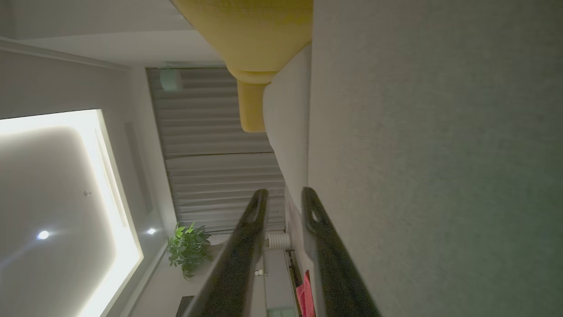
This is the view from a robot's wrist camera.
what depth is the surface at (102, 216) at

259.6 cm

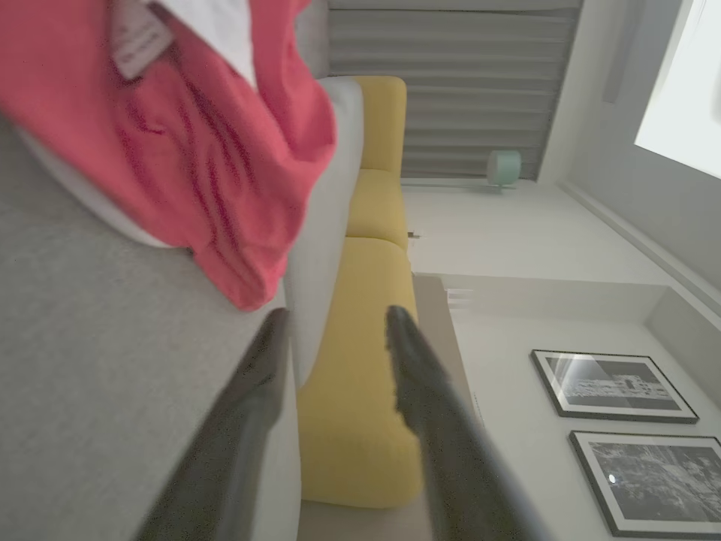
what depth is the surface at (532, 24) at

324.3 cm

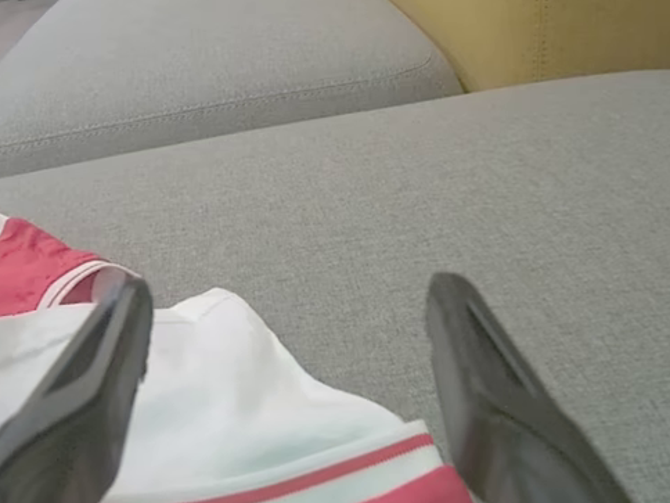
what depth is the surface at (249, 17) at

80.3 cm

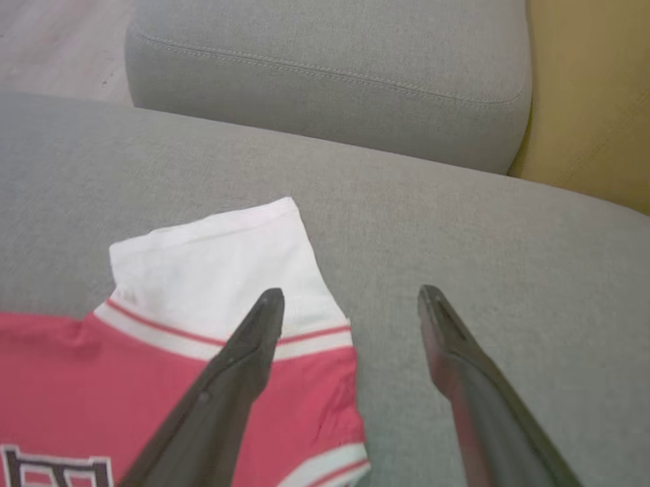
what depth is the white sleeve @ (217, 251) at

24.0 cm

